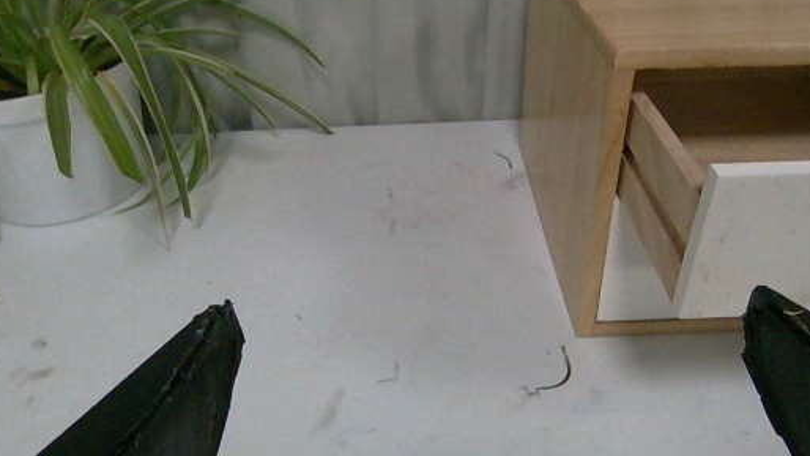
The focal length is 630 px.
1. How far does the drawer at column 796, row 232 sit to either side of the jaws?
right by 148 millimeters
2. how far ahead along the gripper direction is the drawer at column 796, row 232
131 millimeters
